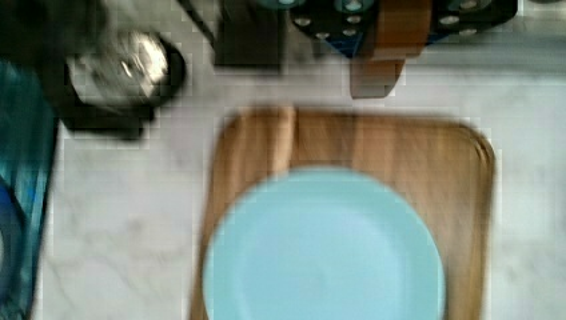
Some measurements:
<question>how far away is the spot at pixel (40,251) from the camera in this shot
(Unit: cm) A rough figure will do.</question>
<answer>Approx. 51 centimeters.</answer>
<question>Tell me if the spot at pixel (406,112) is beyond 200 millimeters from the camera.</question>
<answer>Yes.</answer>
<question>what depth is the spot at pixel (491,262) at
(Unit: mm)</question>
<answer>Approx. 454 millimeters.</answer>
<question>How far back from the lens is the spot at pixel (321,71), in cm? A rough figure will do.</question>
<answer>Approx. 49 centimeters.</answer>
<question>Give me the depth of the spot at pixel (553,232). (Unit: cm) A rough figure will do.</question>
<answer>Approx. 45 centimeters.</answer>
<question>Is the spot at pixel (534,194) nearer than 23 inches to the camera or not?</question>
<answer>Yes.</answer>
